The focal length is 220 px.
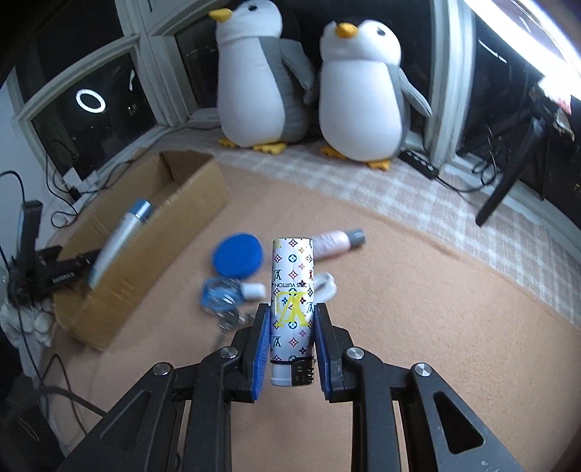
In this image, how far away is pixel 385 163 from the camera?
27.1cm

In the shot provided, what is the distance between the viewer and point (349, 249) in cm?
20.7

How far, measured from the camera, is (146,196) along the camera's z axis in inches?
12.03

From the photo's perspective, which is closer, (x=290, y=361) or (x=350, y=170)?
(x=290, y=361)

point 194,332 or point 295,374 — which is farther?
point 194,332

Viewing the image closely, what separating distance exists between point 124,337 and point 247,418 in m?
0.160

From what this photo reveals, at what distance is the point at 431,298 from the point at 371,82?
0.777 ft

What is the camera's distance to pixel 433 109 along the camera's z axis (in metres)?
0.219

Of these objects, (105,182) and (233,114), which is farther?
(105,182)

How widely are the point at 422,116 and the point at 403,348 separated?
340 mm

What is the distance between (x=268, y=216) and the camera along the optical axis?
249 millimetres

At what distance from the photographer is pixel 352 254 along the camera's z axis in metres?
0.204

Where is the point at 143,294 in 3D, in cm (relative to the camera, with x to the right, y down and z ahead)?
(-16.3, 4.6, 20.5)

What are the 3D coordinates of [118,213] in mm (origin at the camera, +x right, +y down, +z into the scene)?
(-272, -61, 273)

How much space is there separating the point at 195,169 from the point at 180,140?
302 millimetres

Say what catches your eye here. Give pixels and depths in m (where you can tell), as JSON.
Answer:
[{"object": "blue round lid", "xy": [238, 254], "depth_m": 0.208}, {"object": "white cable", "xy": [327, 287]}, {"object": "grey cap", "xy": [356, 237], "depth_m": 0.197}]

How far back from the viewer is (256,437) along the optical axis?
123 millimetres

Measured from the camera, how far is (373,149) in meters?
0.251
